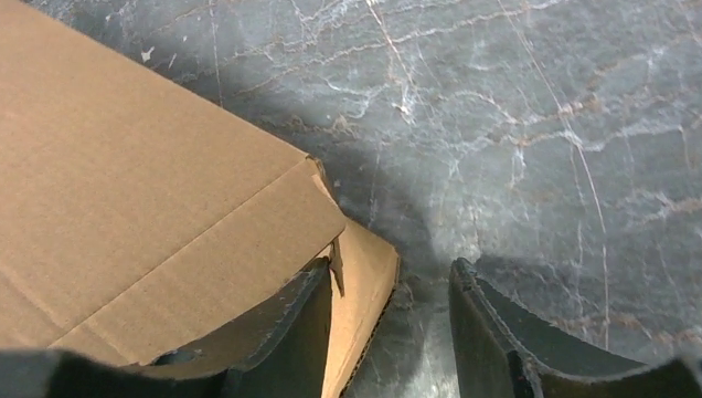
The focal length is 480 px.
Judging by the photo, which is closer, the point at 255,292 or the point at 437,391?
the point at 255,292

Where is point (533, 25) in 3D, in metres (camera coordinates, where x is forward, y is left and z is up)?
(0.144, -0.056, 0.053)

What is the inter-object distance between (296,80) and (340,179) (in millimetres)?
47

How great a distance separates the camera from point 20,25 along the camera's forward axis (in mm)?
218

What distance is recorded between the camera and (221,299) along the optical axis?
0.130m

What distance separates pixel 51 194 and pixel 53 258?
0.076ft

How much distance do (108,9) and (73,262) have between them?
0.200 meters

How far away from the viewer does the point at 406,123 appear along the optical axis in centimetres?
16.8

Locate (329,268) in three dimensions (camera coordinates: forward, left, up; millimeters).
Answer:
(139, 6, -20)

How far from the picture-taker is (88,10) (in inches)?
11.61

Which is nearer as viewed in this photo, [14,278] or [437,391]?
[14,278]

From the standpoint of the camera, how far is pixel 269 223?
14.3cm

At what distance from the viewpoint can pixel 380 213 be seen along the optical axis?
0.566 ft

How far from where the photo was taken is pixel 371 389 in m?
0.171

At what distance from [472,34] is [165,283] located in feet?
0.396

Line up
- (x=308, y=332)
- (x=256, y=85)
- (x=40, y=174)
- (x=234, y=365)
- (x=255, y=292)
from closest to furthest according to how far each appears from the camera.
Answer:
(x=234, y=365)
(x=308, y=332)
(x=255, y=292)
(x=40, y=174)
(x=256, y=85)

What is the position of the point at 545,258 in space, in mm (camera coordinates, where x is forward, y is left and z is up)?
(138, -59, -18)

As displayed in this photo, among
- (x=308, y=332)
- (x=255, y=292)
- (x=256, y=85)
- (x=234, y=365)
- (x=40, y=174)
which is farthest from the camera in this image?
(x=256, y=85)

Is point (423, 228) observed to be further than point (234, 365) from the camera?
Yes

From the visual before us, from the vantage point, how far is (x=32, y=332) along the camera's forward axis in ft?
0.418

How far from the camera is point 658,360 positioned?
120 mm

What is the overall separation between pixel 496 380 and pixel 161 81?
0.163 meters

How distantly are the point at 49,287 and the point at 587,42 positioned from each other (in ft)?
0.540
